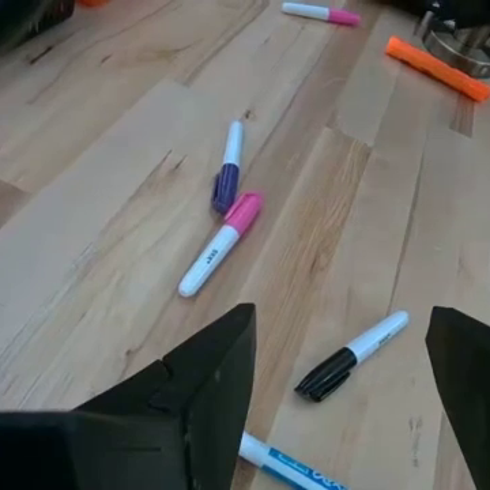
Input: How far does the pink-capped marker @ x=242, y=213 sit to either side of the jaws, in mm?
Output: 50 mm left
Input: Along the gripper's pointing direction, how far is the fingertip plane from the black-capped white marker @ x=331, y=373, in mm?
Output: 98 mm
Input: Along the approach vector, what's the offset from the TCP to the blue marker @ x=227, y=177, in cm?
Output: 19.3 cm
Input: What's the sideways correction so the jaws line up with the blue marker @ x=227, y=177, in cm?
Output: 6.2 cm left
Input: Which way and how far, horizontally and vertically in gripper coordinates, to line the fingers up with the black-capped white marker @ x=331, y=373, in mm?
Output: 3 mm right, 85 mm down
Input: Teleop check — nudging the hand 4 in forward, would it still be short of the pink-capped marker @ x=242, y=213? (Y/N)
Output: Y
